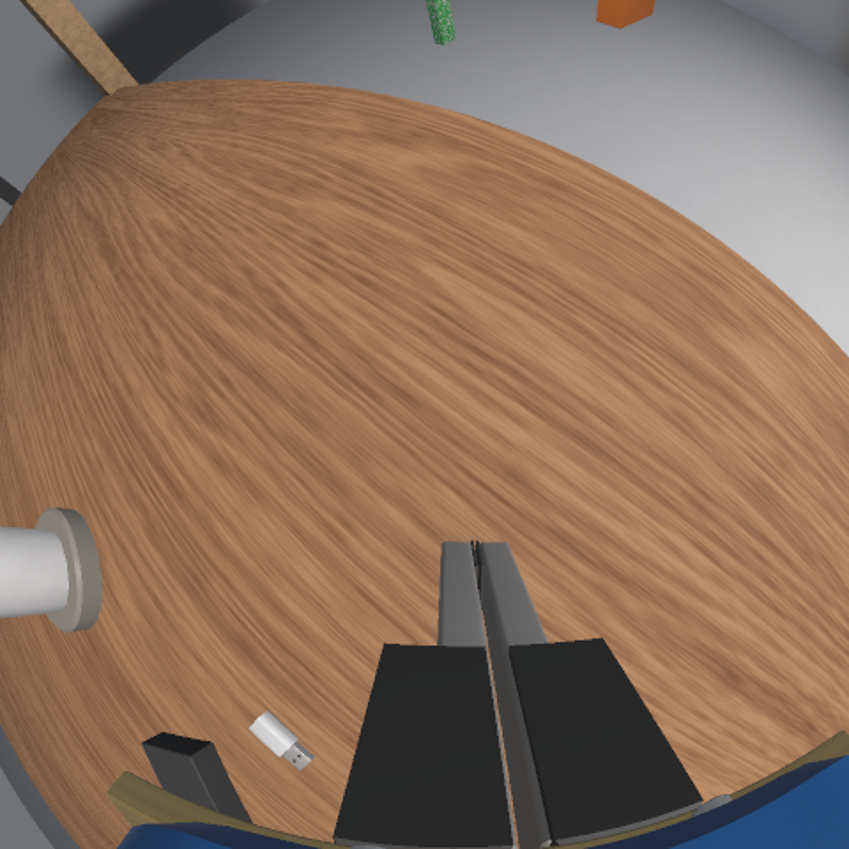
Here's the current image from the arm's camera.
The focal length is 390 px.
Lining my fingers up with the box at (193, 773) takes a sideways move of 0.14 metres left.
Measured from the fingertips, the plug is 0.13 metres away.
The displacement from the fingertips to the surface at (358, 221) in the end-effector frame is 0.06 metres left, 0.16 metres up and 0.06 metres forward.
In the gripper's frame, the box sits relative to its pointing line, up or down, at 0.13 metres down.
